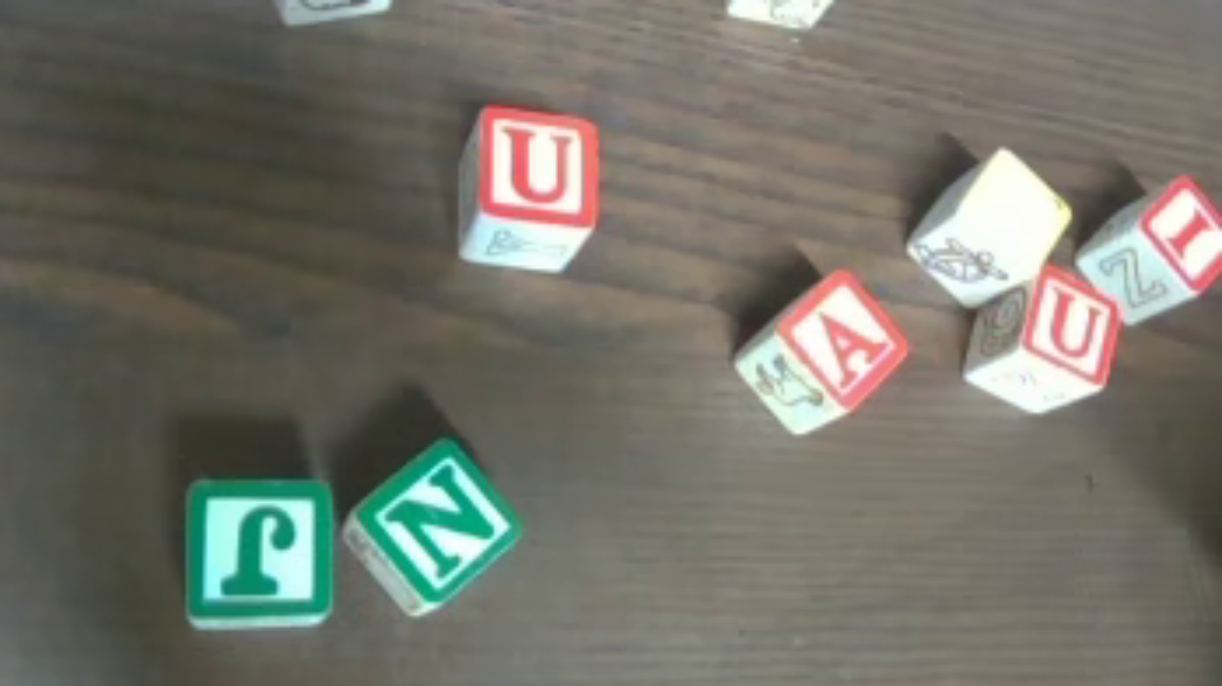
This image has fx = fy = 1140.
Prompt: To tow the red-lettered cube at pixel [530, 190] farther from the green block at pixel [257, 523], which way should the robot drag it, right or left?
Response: right

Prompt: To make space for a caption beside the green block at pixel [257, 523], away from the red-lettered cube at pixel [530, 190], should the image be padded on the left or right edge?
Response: left

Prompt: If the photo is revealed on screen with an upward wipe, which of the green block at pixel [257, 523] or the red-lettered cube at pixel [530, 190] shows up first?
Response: the green block

